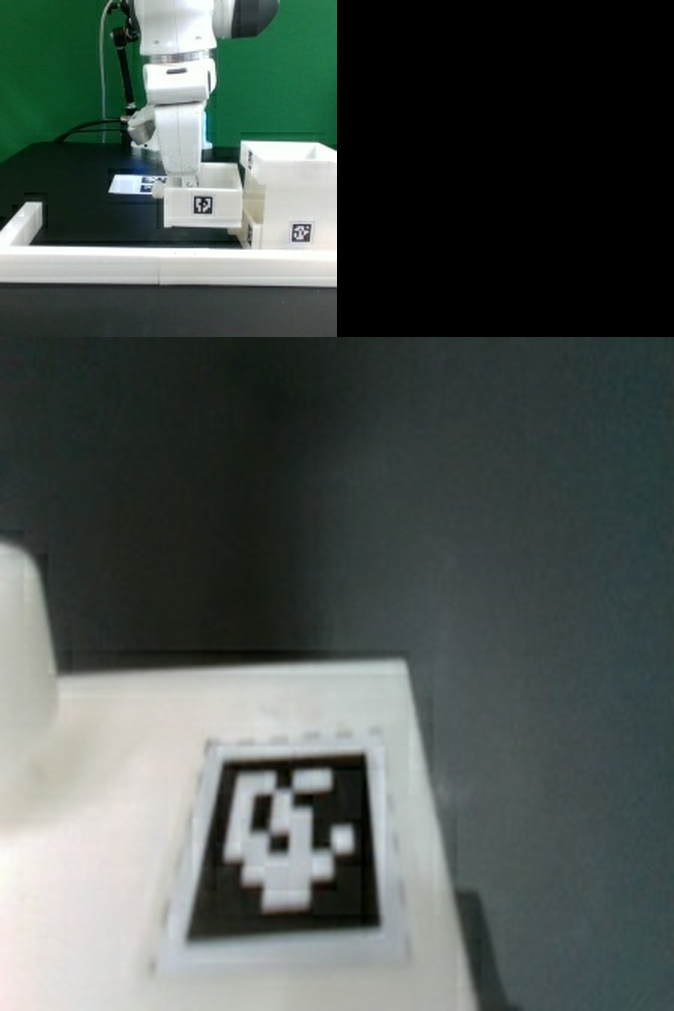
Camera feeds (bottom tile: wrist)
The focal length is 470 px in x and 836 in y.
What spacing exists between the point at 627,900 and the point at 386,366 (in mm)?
135

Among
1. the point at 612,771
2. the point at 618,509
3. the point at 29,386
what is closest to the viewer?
the point at 29,386

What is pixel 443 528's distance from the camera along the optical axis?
127 millimetres

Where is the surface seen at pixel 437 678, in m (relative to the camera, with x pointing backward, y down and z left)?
(-0.138, 0.002, -0.028)

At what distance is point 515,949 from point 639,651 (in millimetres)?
69

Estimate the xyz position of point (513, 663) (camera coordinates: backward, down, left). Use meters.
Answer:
(-0.139, -0.001, -0.050)

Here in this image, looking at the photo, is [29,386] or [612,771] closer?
[29,386]

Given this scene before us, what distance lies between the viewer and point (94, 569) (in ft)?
0.394

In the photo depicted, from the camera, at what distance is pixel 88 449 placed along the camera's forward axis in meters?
0.113

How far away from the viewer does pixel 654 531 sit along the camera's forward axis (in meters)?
0.134

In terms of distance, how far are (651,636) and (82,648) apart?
0.161 metres

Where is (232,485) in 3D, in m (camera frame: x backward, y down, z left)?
(-0.119, -0.026, 0.027)

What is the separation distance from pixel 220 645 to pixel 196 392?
37 millimetres

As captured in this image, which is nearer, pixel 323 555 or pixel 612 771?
pixel 323 555

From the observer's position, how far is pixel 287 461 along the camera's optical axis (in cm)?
11.9

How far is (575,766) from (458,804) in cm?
3.8

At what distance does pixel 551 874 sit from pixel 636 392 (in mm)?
87

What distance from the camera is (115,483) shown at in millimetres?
116

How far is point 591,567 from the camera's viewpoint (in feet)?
0.442

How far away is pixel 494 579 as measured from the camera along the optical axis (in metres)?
0.132

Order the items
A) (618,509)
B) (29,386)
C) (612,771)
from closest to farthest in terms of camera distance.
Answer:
(29,386) < (618,509) < (612,771)

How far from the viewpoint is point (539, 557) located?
13.2cm

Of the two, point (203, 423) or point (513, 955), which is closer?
point (203, 423)
